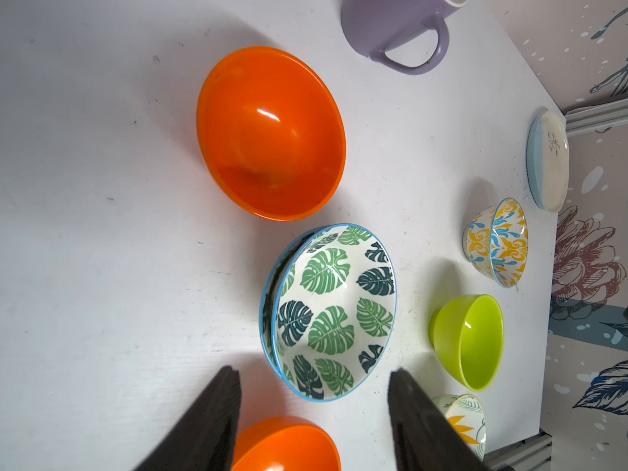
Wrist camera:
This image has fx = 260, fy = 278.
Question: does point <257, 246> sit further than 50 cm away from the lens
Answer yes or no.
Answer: No.

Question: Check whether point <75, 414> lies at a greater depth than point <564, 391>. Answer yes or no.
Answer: No.

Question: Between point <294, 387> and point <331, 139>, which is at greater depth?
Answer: Point <331, 139>.

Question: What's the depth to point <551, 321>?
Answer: Approximately 65.4 cm.

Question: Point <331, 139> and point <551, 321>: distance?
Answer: Approximately 77.9 cm.

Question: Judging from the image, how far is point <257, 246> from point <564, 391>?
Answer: Approximately 81.2 cm.

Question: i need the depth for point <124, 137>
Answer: Approximately 18.2 cm.

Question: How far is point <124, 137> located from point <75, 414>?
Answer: Approximately 17.1 cm.

